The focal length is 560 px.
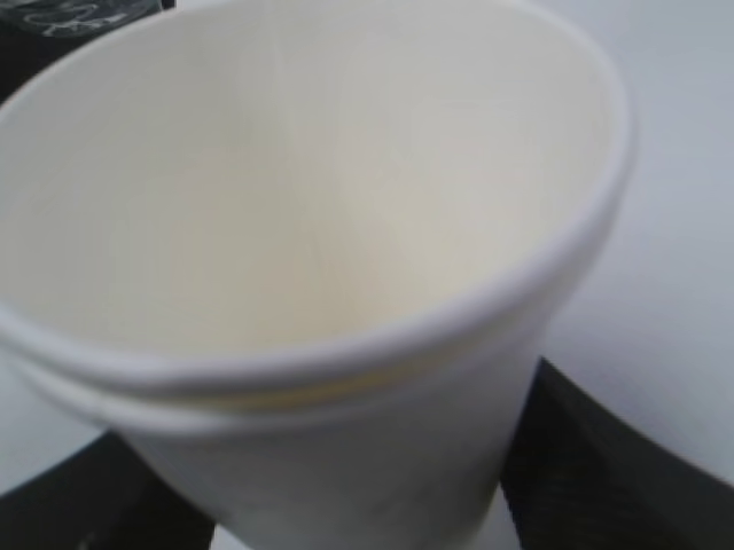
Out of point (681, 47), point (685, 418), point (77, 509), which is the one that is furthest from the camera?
point (681, 47)

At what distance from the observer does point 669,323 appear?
0.559ft

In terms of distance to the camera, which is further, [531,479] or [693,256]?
[693,256]

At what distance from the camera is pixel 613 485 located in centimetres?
7.2

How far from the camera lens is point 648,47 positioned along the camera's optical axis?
304mm

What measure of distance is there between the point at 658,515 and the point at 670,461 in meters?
0.011

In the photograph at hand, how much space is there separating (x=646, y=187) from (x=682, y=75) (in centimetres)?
9.5

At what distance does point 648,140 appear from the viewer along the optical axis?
242 millimetres

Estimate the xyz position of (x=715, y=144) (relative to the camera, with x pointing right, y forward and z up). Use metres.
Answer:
(0.140, 0.229, 0.044)

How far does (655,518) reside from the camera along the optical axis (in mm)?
64

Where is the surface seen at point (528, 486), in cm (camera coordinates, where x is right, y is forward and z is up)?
(2.7, 9.7, -4.0)

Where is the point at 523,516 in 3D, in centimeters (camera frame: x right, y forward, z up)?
(2.7, 10.0, -4.6)

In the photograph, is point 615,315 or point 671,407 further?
point 615,315

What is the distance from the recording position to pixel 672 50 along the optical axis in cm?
29.6

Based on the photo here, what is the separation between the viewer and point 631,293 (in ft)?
0.596

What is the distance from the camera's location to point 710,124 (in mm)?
241

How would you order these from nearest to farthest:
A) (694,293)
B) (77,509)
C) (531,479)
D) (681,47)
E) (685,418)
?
(77,509), (531,479), (685,418), (694,293), (681,47)

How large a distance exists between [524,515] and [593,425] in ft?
0.095

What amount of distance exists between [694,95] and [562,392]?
229 mm

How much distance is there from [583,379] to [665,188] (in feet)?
0.317

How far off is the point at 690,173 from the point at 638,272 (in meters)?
0.060

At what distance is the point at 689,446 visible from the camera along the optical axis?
0.142 metres

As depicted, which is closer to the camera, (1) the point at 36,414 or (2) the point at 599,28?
(1) the point at 36,414
